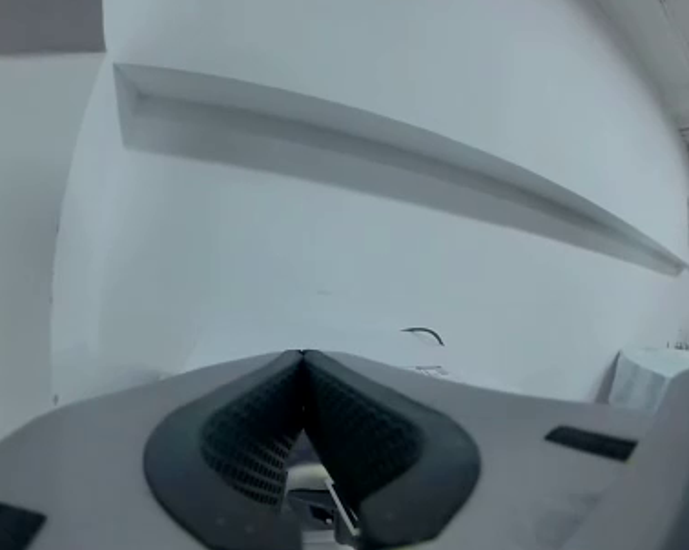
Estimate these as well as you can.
Query: Which one is closer up, pixel (514,204) or pixel (95,184)?
Result: It's pixel (95,184).
Query: Out of pixel (465,33) and pixel (547,206), which one is the farther away?
Result: Looks like pixel (547,206).
Query: Based on this photo, what's the distance between pixel (223,24) and pixel (465,33)? Roughly is fine.
Result: Just about 653 millimetres.
Query: What's the length of the vector from pixel (536,148) to pixel (547,206)? Roughly is fine.
Result: Around 406 millimetres, point to point.
Query: What is the depth value of pixel (463,44)? Roughly is fine.
Result: About 570 millimetres from the camera.
Query: How far would I have to move to get from pixel (514,204) to pixel (95,184) in a straight line? Roughly is fine.
Result: I get 1259 millimetres.
Query: Checking: how far is pixel (223,24) from my camera right now? Roughly is fine.
Result: About 381 millimetres.
Query: Quick one: depth of pixel (536,148)? Roughly is fine.
Result: 690 millimetres, roughly.
